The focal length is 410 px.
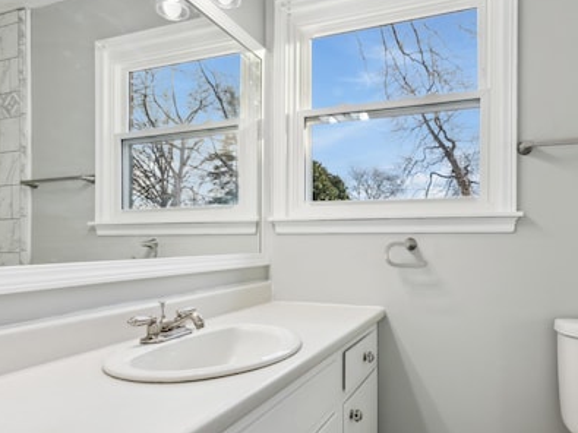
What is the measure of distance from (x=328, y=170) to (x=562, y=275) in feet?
3.39

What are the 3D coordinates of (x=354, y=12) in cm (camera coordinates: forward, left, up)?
(181, -30, 88)

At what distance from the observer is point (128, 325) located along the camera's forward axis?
1203 mm

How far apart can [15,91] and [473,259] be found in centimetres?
146

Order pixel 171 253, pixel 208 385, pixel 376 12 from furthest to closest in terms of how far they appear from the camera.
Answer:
pixel 376 12
pixel 171 253
pixel 208 385

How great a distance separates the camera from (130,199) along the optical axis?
139cm

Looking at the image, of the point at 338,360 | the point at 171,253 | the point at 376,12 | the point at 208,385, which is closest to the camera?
the point at 208,385

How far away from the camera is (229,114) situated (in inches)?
70.5

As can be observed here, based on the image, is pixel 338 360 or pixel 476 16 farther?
pixel 476 16

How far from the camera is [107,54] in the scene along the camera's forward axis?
1.33m

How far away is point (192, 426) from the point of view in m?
0.64

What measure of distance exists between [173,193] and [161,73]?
41 cm

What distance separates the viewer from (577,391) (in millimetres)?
1178

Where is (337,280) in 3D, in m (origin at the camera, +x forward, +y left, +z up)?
(1.73, -0.21, -0.27)

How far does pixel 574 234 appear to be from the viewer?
1.32m

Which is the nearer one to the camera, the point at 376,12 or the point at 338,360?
the point at 338,360

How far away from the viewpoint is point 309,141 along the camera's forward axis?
75.1 inches

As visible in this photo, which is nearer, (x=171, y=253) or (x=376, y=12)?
(x=171, y=253)

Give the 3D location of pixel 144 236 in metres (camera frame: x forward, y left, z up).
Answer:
(1.40, 0.46, -0.07)

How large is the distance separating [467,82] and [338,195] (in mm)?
698

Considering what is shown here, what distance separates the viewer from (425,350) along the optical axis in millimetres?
1545

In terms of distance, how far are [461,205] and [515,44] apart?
615mm

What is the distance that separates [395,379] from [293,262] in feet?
2.18
